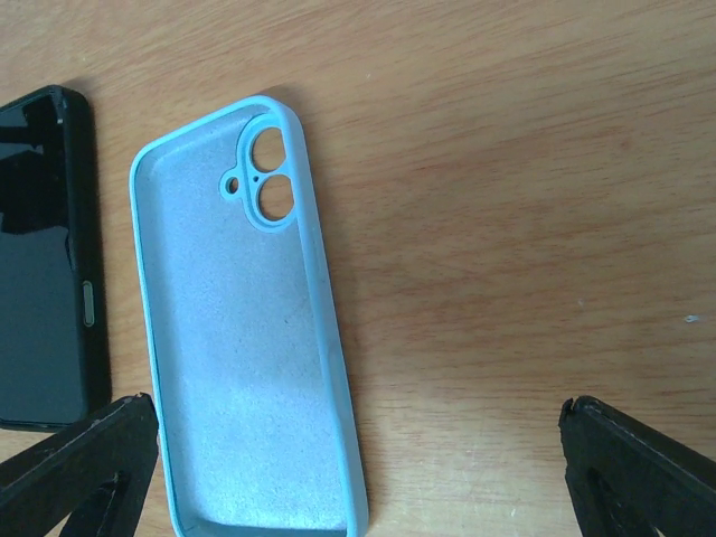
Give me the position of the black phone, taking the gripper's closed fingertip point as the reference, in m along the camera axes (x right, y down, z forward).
(-0.129, 0.017, 0.092)

